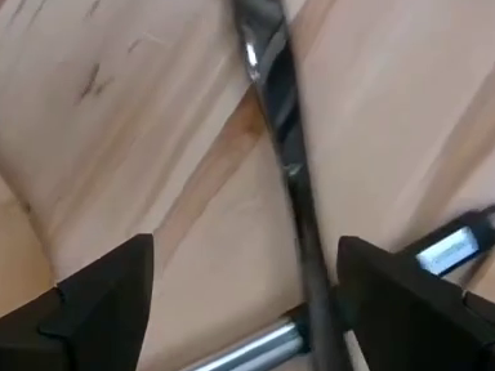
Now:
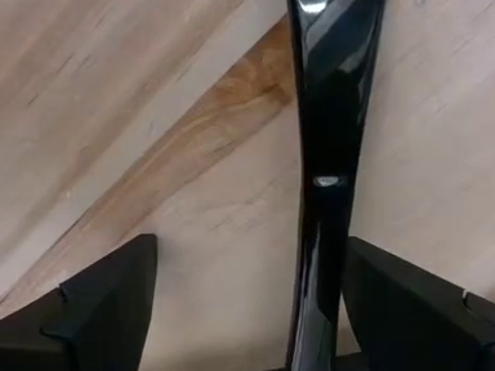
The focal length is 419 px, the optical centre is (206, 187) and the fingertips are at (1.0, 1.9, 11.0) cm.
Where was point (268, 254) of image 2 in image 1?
[271, 229]
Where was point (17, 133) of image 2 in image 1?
[111, 186]
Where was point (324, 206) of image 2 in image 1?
[297, 188]
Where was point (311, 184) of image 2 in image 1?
[287, 176]
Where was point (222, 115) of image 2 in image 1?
[226, 149]
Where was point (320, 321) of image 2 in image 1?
[316, 265]
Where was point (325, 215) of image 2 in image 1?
[299, 194]
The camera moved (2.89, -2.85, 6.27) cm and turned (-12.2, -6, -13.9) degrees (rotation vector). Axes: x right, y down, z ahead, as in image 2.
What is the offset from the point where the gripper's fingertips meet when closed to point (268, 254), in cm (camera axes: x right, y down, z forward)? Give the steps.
Match in image 1: (271, 229)
Lens distortion: small
With the camera's turn undone = (271, 229) rotated by (12.2, 6, 13.9) degrees = (315, 160)
Parallax in y = 160 - 254 = -94 px
Pixels from centre = 160 - 187 = -27 px
Depth = (focal length * move down - pixels from centre * move ahead) / parallax = (419 * (-2.85) - (-27) * 6.27) / (-94) = (-1194.15 - (-169.29)) / (-94) = -1024.86 / (-94) = 10.9 cm
Right of the camera = (x - centre x) * depth / focal length = (268 - 206) * 10.9 / 419 = 1.6 cm
Down from the camera = (y - centre y) * depth / focal length = (254 - 187) * 10.9 / 419 = 1.7 cm
Offset = (right, down, depth) - fingertips = (1.6, 1.7, 10.9) - (1.0, 1.9, 11.0) = (0.6, -0.2, -0.1) cm
Is that point where the fingertips would close? yes
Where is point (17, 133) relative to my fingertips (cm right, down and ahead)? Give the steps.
Match in image 1: (111, 186)
Lens distortion: small
With the camera's turn undone = (111, 186) rotated by (12.2, 6, 13.9) degrees = (168, 79)
Parallax in x = 168 - 17 = 151 px
Pixels from centre = 168 - 206 = -38 px
Depth = (focal length * move right - pixels from centre * move ahead) / parallax = (419 * 2.89 - (-38) * 6.27) / 151 = (1210.91 - (-238.26)) / 151 = 1449.17 / 151 = 9.6 cm
Right of the camera = (x - centre x) * depth / focal length = (17 - 206) * 9.6 / 419 = -4.3 cm
Down from the camera = (y - centre y) * depth / focal length = (133 - 187) * 9.6 / 419 = -1.2 cm
Offset = (right, down, depth) - fingertips = (-4.3, -1.2, 9.6) - (1.0, 1.9, 11.0) = (-5.3, -3.1, -1.4) cm
Is that point where the fingertips would close? no
